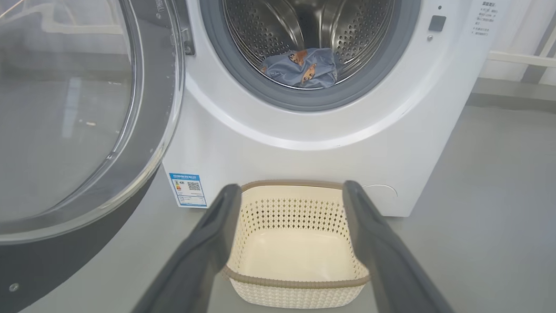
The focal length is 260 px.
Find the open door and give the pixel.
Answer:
(67, 119)

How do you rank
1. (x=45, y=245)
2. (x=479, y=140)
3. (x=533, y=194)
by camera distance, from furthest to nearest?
(x=479, y=140)
(x=533, y=194)
(x=45, y=245)

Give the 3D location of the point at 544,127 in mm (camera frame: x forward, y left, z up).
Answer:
(967, -1156, 124)

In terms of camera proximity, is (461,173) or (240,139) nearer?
(240,139)

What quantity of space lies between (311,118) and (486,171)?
684 mm

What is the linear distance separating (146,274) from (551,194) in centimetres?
107.8

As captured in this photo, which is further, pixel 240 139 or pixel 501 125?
pixel 501 125

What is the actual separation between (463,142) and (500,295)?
600mm

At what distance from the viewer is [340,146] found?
48.2 cm

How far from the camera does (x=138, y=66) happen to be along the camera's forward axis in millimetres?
291

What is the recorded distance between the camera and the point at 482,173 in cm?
74.8

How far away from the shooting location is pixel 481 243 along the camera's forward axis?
55.2 cm

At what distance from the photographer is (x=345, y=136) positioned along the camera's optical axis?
0.480m

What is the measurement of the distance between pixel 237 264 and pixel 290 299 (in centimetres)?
14.1

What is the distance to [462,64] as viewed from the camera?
364 mm

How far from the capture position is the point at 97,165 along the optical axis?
0.920 ft

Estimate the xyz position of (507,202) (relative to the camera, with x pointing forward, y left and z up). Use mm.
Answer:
(645, -635, -131)

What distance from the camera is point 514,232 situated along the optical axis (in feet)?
1.875
